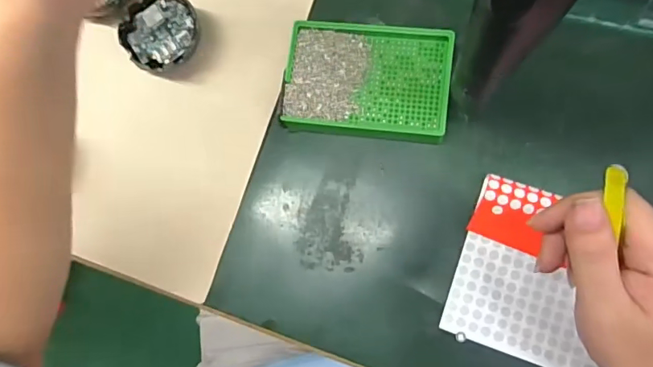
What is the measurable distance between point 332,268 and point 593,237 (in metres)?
0.207

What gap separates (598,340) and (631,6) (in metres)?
0.286

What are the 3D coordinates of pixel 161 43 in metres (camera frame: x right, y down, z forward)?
(-0.147, -0.124, 0.421)

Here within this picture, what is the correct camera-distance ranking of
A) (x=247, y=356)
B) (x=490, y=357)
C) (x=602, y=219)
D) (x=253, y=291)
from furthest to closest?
(x=247, y=356) > (x=253, y=291) > (x=490, y=357) > (x=602, y=219)

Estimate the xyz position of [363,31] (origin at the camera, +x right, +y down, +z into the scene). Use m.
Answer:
(0.032, -0.132, 0.411)

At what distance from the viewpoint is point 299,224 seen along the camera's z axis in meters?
0.412

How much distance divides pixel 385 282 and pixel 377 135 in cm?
12.4

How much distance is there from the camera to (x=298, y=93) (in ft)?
1.320

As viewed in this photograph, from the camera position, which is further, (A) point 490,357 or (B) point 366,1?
(B) point 366,1

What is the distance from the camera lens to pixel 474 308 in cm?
38.1

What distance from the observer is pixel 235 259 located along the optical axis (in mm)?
416

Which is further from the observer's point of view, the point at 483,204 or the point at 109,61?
the point at 109,61

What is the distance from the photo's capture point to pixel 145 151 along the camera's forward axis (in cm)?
41.8

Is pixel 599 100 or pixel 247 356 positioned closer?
pixel 599 100

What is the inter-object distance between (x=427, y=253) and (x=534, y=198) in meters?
0.094

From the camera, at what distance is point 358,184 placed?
412 mm

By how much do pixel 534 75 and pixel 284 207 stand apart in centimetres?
24.3

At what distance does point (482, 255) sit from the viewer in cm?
38.8

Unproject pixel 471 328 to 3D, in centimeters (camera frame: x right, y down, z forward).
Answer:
(11.6, 11.6, 37.9)

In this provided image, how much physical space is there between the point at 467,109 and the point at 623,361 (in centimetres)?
21.9

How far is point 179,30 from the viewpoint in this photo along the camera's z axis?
422 mm

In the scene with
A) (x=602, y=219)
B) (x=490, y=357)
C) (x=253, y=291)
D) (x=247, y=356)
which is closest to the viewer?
(x=602, y=219)

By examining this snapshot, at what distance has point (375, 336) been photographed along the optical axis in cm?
38.9
